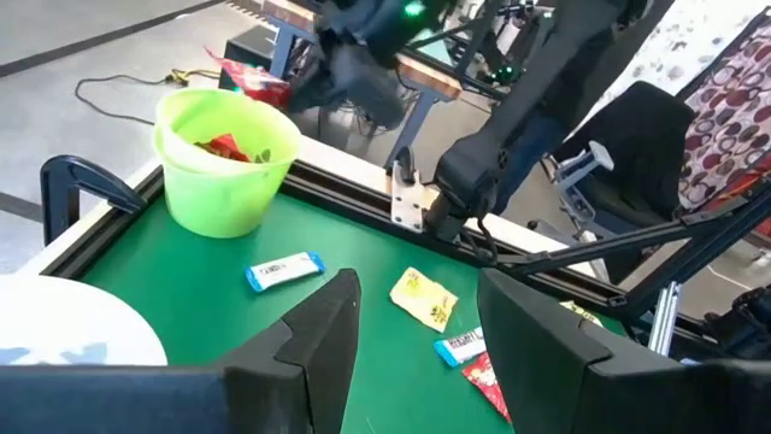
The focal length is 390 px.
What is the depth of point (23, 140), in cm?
155.1
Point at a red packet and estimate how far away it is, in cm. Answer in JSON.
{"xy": [480, 374], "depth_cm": 43.5}
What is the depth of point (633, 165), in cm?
208.4
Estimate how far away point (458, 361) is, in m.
0.44
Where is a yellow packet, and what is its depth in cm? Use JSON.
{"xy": [422, 295], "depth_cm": 49.7}
